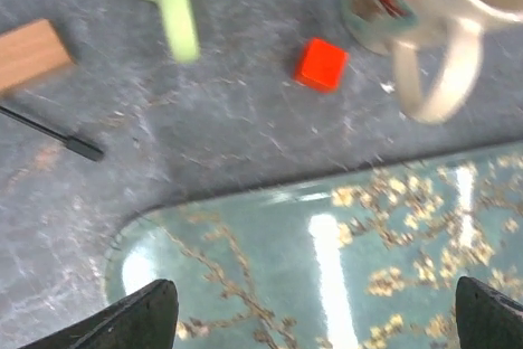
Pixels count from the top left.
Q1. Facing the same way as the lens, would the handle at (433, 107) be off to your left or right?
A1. Right.

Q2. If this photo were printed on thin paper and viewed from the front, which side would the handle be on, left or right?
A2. Right.

